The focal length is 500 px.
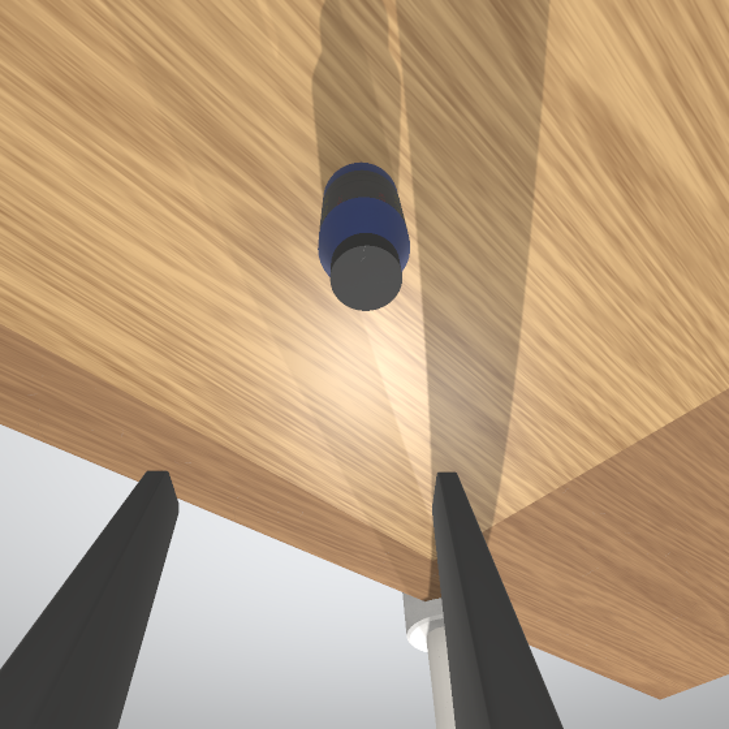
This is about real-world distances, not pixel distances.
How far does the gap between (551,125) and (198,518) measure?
1479mm

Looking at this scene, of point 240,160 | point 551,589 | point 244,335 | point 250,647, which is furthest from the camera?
point 250,647

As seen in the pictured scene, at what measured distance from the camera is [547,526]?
0.475m

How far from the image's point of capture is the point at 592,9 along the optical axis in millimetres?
234

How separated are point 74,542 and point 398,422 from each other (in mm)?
1552

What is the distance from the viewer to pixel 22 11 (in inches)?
8.95

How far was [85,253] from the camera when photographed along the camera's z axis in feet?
0.976

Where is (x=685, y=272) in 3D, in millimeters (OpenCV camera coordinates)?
(203, -58, 317)

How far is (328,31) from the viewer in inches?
9.28

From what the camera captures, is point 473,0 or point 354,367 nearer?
point 473,0

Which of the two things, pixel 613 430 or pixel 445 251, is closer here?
pixel 445 251

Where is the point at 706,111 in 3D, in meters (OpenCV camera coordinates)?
(0.178, -0.132, 0.261)

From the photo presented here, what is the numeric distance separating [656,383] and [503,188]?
0.657 feet

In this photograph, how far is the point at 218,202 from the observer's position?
28.2 cm

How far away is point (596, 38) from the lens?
0.789 ft

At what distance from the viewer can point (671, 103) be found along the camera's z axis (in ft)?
0.848

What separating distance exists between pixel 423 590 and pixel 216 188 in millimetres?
451
